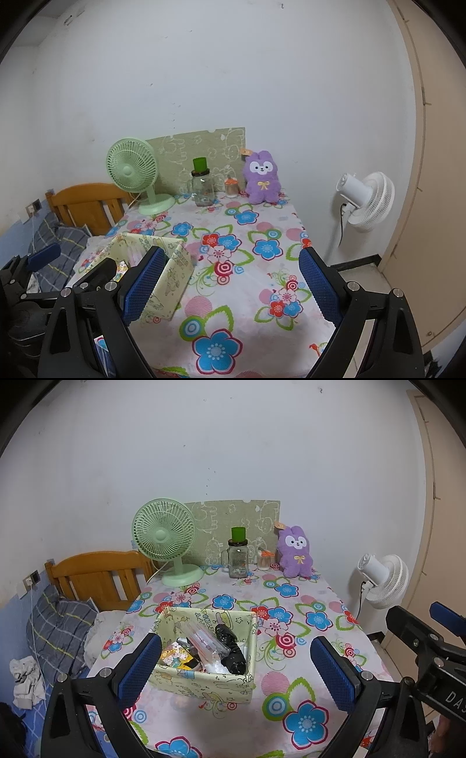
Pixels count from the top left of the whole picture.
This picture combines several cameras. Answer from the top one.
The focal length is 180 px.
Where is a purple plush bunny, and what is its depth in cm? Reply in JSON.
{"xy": [262, 178], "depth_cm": 67.3}
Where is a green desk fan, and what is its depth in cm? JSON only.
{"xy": [137, 177], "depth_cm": 58.0}
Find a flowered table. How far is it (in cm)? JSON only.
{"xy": [256, 279], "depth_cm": 37.1}
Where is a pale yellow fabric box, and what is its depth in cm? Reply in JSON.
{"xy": [172, 279], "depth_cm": 30.4}
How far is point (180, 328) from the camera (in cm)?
26.7
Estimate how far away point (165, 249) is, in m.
0.385
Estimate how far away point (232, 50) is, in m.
0.549
